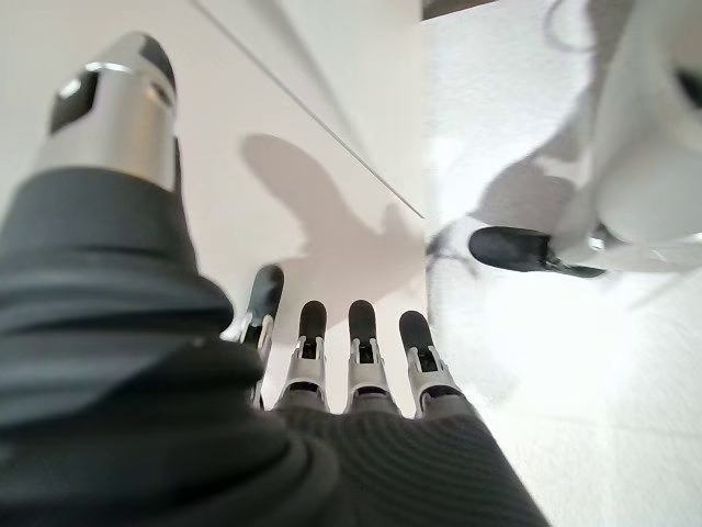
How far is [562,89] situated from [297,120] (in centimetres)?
57.1

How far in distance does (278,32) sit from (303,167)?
0.07 metres

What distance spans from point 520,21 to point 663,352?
1.857 feet

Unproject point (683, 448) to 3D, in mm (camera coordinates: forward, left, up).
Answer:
(485, -493, -284)

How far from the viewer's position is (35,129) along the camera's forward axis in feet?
0.29

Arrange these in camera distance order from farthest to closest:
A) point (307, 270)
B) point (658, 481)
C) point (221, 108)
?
point (658, 481) > point (307, 270) > point (221, 108)

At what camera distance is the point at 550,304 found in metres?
0.56

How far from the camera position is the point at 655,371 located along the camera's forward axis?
0.51 metres

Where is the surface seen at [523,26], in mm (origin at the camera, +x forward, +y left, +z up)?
(604, -334, 367)

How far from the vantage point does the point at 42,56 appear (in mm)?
91

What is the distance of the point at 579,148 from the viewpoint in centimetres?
55.8

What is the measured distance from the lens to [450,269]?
60.0 centimetres

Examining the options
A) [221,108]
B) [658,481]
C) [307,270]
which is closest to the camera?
[221,108]

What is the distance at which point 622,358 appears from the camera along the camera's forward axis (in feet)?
1.71

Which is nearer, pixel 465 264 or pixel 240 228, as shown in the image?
pixel 240 228

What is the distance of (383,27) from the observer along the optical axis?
36.8cm

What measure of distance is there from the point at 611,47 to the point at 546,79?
97 mm

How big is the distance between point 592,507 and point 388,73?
2.135 ft

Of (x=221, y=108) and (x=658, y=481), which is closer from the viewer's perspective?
(x=221, y=108)

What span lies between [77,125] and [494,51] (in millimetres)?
719

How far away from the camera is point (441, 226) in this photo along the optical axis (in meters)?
0.61

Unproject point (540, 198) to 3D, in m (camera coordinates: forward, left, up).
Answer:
(0.568, -0.344, 0.072)

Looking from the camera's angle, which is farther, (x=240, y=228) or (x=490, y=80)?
(x=490, y=80)
